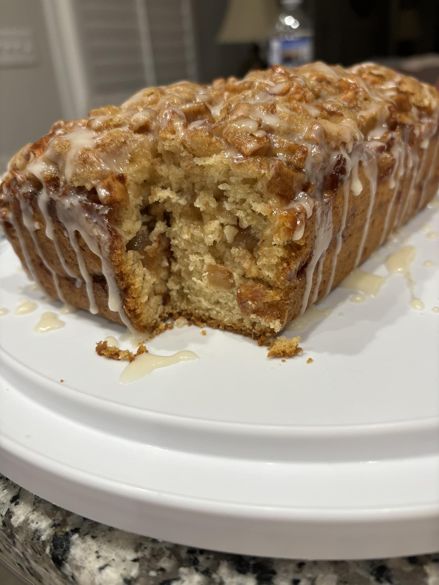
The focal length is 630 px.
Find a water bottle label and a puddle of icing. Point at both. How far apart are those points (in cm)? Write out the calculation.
Water bottle label: pixel (291, 51), depth ≈ 96.5 cm
Puddle of icing: pixel (152, 364), depth ≈ 26.9 cm
Difference in the image plane ≈ 42.4 cm
Depth difference = 96.5 - 26.9 = 69.6 cm
Total distance = √(difference in the image plane² + depth difference²) = √(42.4² + 69.6²) = 81.5 cm
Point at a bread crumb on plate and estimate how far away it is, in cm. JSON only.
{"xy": [118, 352], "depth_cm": 27.6}
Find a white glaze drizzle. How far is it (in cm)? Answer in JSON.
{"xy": [343, 219], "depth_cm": 29.9}
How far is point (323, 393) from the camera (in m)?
0.25
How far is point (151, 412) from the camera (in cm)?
23.9
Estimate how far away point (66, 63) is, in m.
0.78
